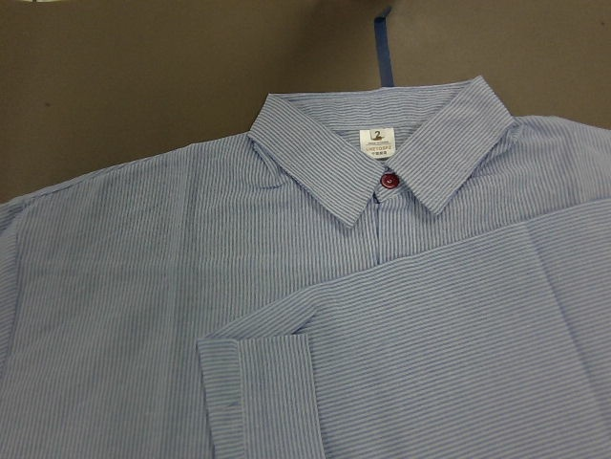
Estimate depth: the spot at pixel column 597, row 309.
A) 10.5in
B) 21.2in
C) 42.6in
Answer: A) 10.5in
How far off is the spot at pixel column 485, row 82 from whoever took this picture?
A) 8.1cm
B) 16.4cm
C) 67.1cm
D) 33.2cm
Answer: D) 33.2cm
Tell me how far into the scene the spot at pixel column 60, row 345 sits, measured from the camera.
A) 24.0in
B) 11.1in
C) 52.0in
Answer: B) 11.1in
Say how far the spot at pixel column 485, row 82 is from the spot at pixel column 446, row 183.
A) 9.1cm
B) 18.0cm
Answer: A) 9.1cm
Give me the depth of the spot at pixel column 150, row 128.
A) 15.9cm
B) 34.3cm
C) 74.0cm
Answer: B) 34.3cm
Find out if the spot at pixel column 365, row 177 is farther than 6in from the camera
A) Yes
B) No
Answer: A) Yes
